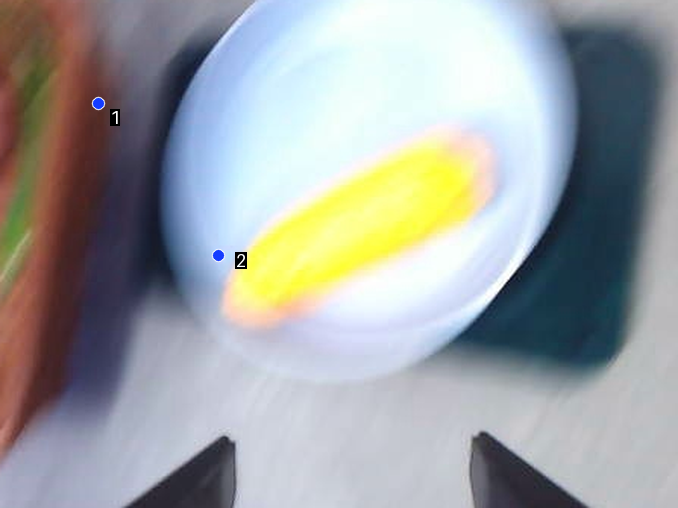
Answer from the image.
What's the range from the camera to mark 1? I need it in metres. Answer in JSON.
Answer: {"value_m": 0.410}
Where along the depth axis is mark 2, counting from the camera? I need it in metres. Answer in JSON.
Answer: {"value_m": 0.356}
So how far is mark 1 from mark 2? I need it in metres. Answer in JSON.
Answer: {"value_m": 0.130}
